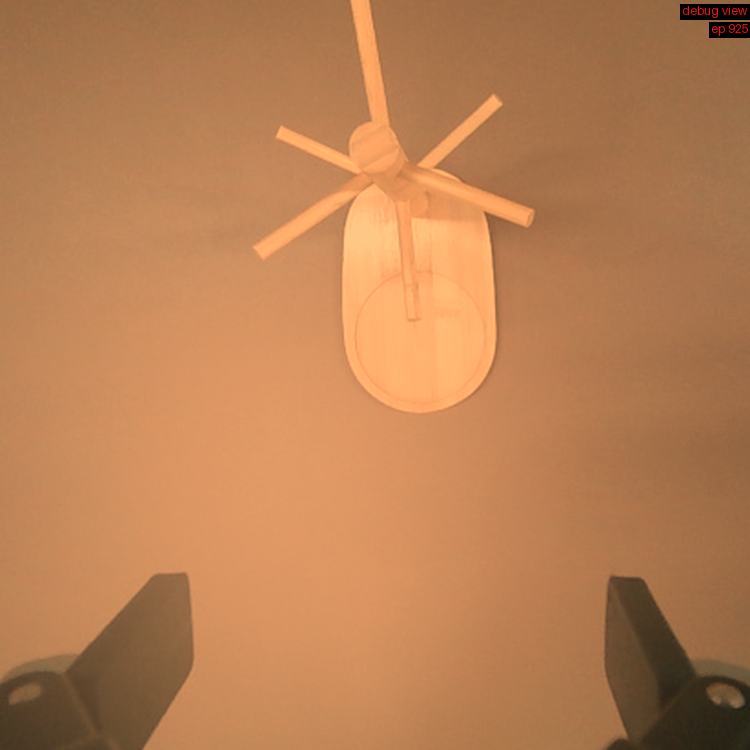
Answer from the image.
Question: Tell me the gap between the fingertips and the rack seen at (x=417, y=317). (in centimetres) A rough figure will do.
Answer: 32 centimetres

